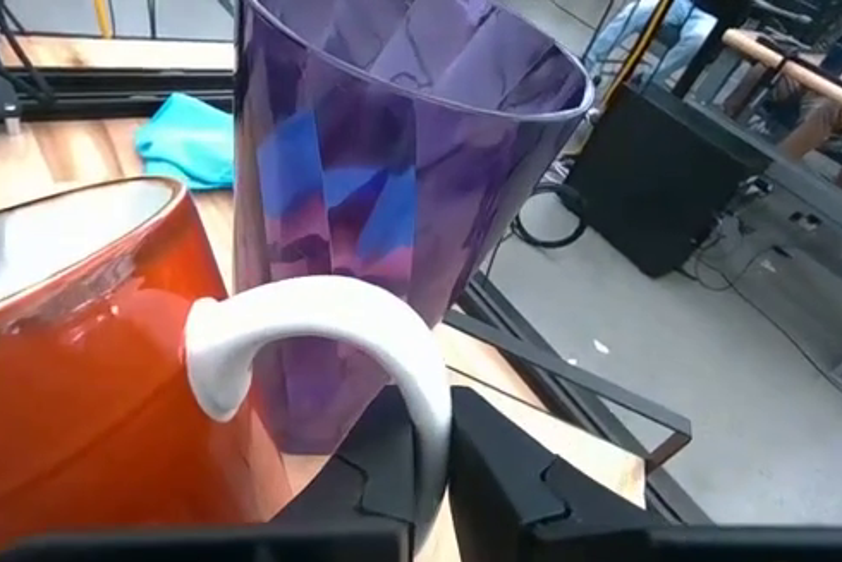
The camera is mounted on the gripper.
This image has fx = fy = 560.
Between the claim that the mug near (48, 411) is further left than the purple tumbler near (411, 105) and the claim that the purple tumbler near (411, 105) is further left than the mug near (48, 411), which is correct, the second claim or the first claim?
a. the first claim b. the second claim
=> a
If the picture were rotated 90 degrees to the left, would the mug near (48, 411) sit below or above the handle near (327, 306)?
a. below b. above
=> a
